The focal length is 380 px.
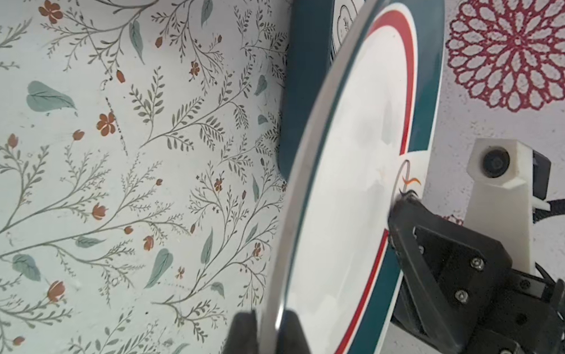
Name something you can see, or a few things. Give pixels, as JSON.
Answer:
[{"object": "plate", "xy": [359, 156]}]

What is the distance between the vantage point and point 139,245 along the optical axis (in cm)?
31.2

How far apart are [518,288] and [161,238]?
26.1 centimetres

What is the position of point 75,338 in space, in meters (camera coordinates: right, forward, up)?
(-0.144, 0.273, -0.103)

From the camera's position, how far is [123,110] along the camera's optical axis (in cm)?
28.6

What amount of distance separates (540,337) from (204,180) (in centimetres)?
27.5

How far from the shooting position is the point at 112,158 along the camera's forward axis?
0.282 m

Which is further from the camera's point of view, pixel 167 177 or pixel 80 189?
pixel 167 177

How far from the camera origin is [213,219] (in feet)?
1.281

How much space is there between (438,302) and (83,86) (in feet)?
0.862

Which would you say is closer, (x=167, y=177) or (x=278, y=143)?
(x=167, y=177)

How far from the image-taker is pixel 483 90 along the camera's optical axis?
642 mm

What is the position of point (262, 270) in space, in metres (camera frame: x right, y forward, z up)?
(-0.027, 0.473, -0.102)

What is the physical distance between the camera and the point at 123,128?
0.949 ft

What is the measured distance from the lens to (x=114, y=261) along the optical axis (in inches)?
11.57

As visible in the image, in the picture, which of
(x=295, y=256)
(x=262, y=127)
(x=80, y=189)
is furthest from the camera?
(x=262, y=127)

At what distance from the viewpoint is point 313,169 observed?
0.288 feet

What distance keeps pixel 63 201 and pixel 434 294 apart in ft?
0.788
